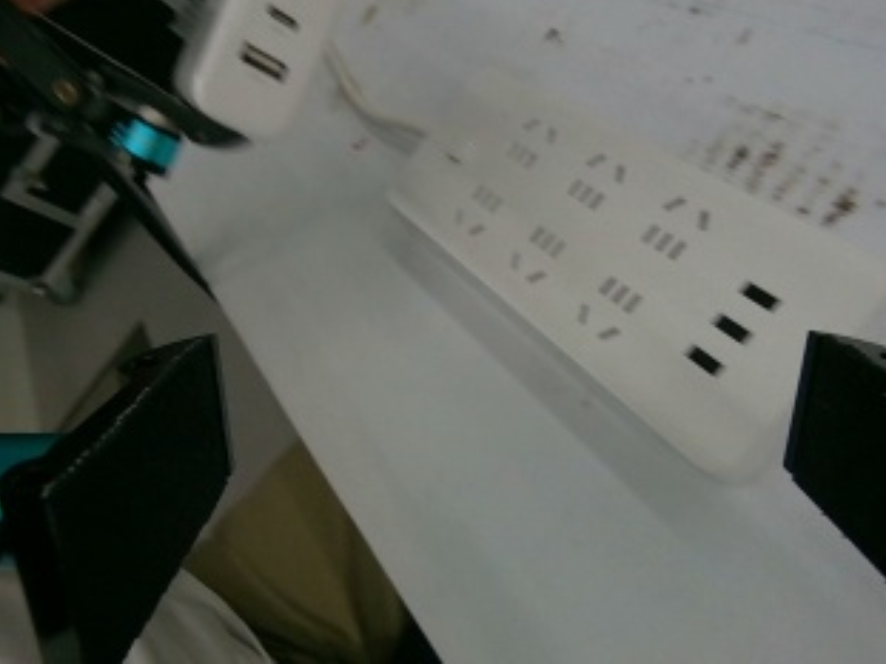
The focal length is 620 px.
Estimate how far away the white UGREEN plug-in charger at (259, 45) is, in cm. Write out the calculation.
True size ≈ 3.4 cm
Edge pixels: (198, 19), (311, 67)
Size in the image = sqrt((311 - 198)^2 + (67 - 19)^2) = 123 px
Distance from the camera = focal length * true size / size in the image = 620 * 3.4 / 123 = 17.1 cm
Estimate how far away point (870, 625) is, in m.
0.186
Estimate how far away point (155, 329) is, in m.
1.657
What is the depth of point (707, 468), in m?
0.199
